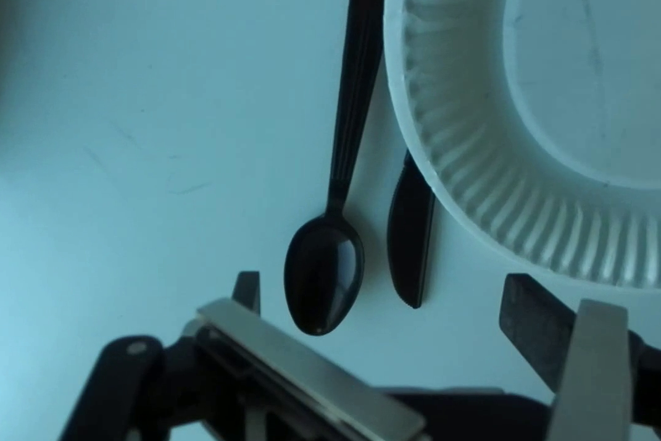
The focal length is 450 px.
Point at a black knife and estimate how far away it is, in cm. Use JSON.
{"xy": [410, 241], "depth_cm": 20.5}
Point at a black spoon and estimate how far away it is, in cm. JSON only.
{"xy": [324, 275], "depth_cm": 20.7}
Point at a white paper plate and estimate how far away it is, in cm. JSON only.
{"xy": [455, 148], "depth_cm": 17.4}
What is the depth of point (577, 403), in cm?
8.1
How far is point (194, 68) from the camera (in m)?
0.183
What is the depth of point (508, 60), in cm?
16.9
